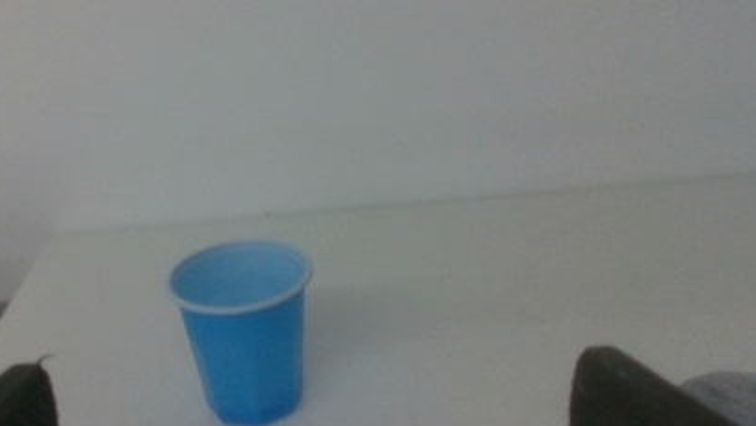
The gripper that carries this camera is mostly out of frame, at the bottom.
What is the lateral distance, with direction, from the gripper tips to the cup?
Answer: Best guess: 30 mm left.
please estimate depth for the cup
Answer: Maybe 429 mm.
